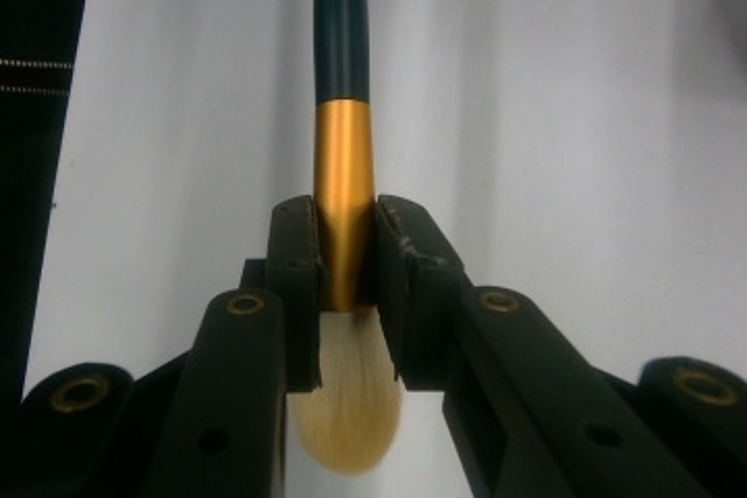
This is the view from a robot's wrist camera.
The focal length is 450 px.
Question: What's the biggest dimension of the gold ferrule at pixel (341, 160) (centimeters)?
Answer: I'd put the gold ferrule at pixel (341, 160) at 4.1cm.

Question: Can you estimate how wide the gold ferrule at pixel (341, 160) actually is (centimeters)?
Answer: About 1.1cm.

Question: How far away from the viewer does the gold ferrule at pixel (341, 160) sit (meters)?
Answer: It's roughly 0.088m from the lens.

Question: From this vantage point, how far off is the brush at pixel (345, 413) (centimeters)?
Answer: 8.3cm or so.

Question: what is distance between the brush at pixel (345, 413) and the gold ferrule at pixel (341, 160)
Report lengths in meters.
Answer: Looks like 0.048m.

